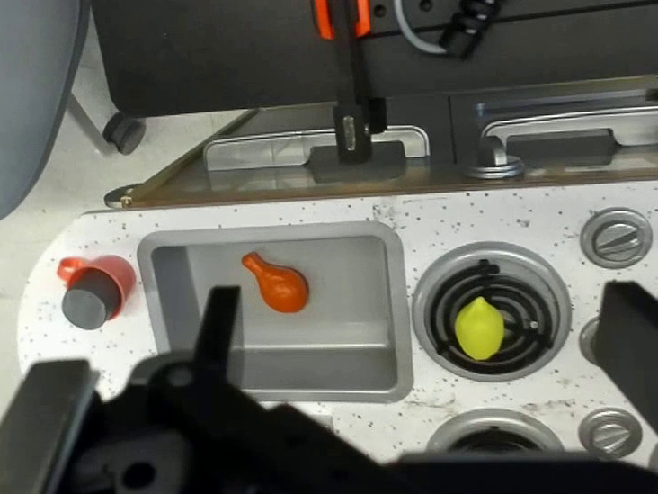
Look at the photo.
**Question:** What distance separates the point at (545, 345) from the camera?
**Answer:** 22.2 inches.

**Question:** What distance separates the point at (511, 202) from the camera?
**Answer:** 21.2 inches.

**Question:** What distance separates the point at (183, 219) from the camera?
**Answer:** 23.6 inches.

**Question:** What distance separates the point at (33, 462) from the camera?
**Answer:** 3.5 inches.

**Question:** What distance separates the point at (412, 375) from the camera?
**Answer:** 24.1 inches.

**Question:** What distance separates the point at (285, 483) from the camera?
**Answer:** 3.4 inches.

